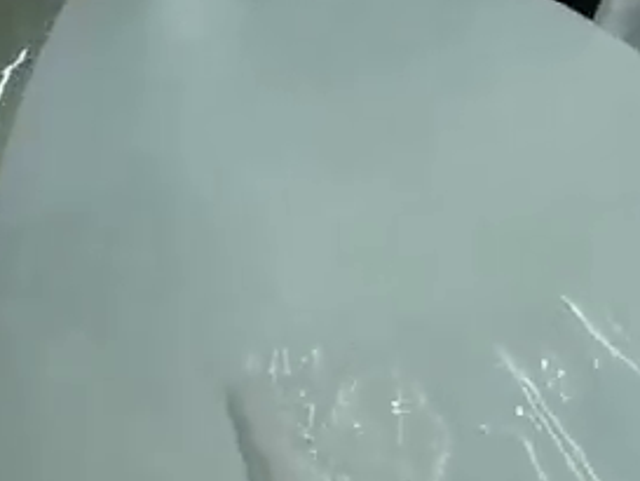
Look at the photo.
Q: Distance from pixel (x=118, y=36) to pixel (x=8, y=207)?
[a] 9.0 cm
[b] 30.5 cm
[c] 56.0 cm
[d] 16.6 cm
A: b
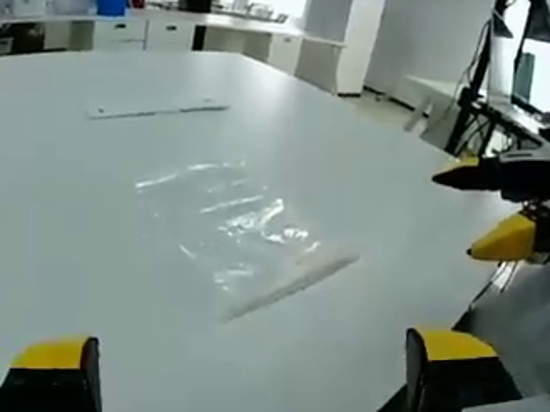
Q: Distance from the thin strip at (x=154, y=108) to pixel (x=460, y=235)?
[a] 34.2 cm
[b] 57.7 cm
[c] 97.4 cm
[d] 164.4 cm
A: b
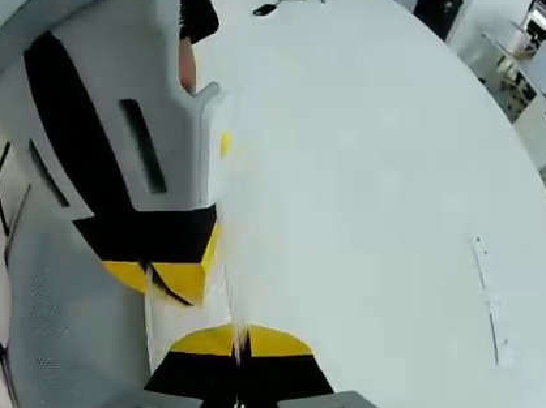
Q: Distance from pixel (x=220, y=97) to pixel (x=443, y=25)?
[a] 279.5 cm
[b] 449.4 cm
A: a
